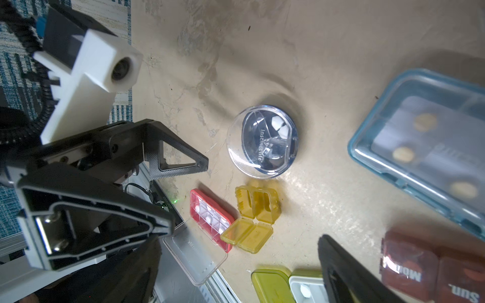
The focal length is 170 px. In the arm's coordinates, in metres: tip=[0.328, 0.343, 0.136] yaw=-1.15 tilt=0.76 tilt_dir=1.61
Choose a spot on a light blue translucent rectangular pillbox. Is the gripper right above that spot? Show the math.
Light blue translucent rectangular pillbox: at (420, 147)
Where the gripper would land: (315, 182)
Offset right in the image: about 0.072 m
Offset up in the image: about 0.047 m
Image right, in the arm's axes = (cos(yaw), sin(yaw)) = (cos(-1.15), sin(-1.15)) = (0.408, -0.913)
Image up, in the arm's axes = (-sin(yaw), cos(yaw)) = (0.913, 0.408)
Move = offset right * image right + offset up * image up = 0.072 * (0.408, -0.913) + 0.047 * (0.913, 0.408) = (0.072, -0.047) m
New position = tip + move = (0.328, 0.343) + (0.072, -0.047) = (0.400, 0.296) m
Length of the move = sqrt(0.072^2 + (-0.047)^2) = 0.086 m
Lined up (within 0.02 m)? 0.086 >= 0.02, so no
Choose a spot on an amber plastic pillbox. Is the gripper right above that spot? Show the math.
Amber plastic pillbox: at (252, 217)
Where the gripper would land: (315, 182)
Offset right in the image: about -0.066 m
Offset up in the image: about -0.057 m
Image right, in the arm's axes = (cos(yaw), sin(yaw)) = (cos(-1.15), sin(-1.15)) = (0.408, -0.913)
Image up, in the arm's axes = (-sin(yaw), cos(yaw)) = (0.913, 0.408)
Move = offset right * image right + offset up * image up = -0.066 * (0.408, -0.913) + (-0.057) * (0.913, 0.408) = (-0.079, 0.037) m
New position = tip + move = (0.328, 0.343) + (-0.079, 0.037) = (0.249, 0.380) m
Length of the move = sqrt((-0.079)^2 + 0.037^2) = 0.087 m
Lined up (within 0.02 m)? 0.087 >= 0.02, so no
